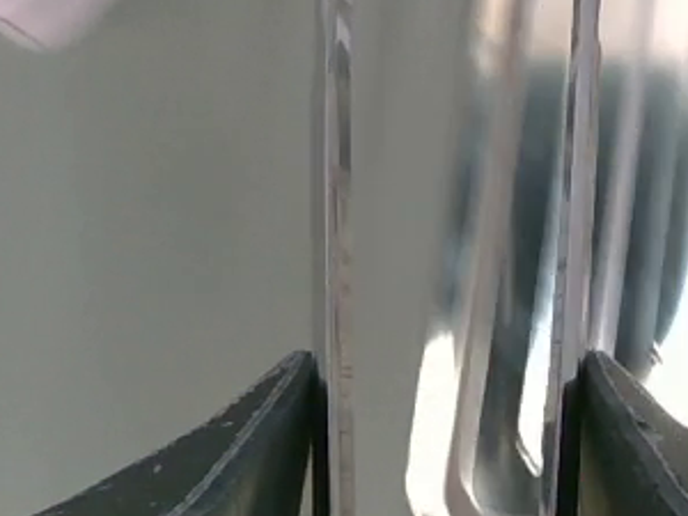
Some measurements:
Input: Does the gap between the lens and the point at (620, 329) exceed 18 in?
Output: no
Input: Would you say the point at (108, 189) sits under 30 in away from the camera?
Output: yes
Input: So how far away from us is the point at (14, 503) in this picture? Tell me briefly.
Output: The point at (14, 503) appears at a camera distance of 14.6 in.
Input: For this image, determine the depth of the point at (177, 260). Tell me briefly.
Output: Looking through the camera, the point at (177, 260) is about 14.5 in away.
